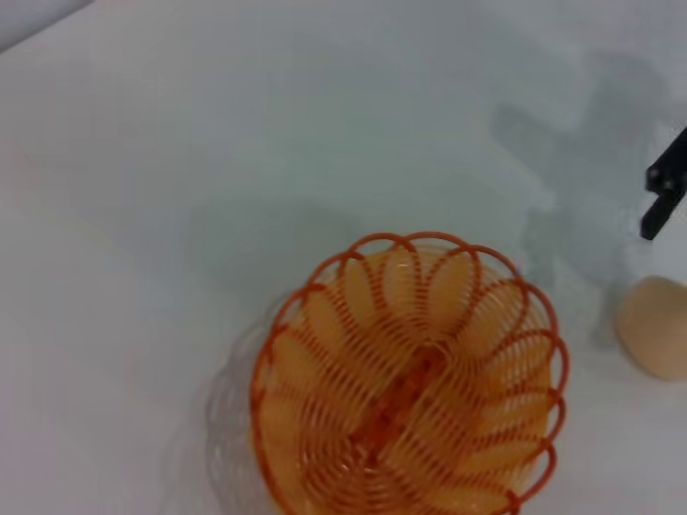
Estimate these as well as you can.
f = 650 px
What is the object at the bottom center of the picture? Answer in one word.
Basket
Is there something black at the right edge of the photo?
Yes, there is.
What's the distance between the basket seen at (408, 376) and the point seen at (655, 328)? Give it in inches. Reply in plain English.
~6.8 inches
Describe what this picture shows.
An orange woven basket with a looped rim and a reddish strip inside it sits on a pale surface, with a rounded tan object and a black part at the right edge.
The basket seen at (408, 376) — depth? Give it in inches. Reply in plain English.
12.8 inches from the camera.
